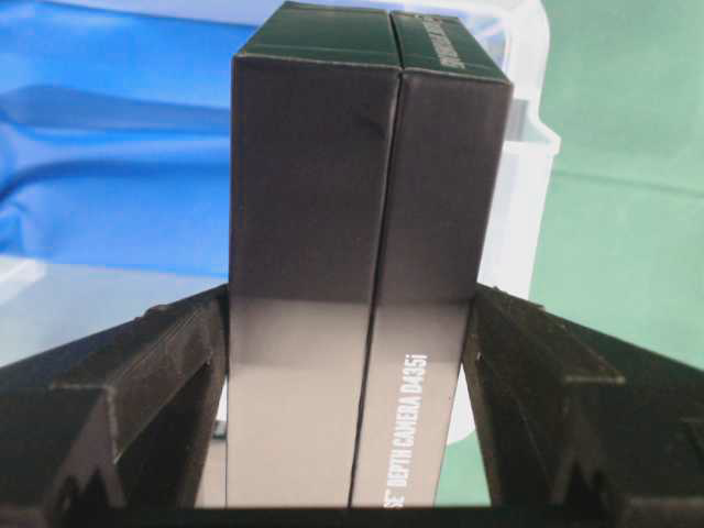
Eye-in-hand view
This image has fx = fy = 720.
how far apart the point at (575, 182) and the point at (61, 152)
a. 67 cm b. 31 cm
b.
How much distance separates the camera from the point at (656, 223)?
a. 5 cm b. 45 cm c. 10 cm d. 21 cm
b.
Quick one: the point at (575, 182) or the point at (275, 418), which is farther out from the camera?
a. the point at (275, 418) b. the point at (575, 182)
b.
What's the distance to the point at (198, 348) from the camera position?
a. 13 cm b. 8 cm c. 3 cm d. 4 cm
a.
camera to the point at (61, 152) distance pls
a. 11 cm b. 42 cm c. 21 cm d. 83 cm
b.
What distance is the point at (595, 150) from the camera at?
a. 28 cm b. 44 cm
b.
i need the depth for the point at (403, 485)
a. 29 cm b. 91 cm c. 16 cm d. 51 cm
c.
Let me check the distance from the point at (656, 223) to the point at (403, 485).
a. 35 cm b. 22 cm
a.
